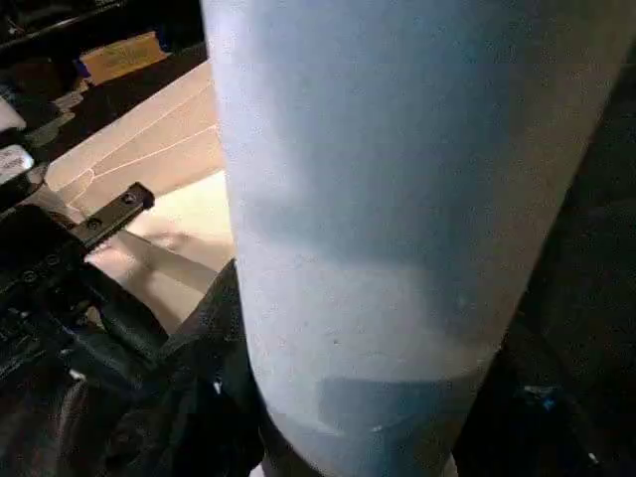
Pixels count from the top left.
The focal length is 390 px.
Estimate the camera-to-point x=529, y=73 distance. 4 cm
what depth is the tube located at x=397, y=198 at 4 cm
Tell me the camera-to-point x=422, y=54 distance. 4 cm
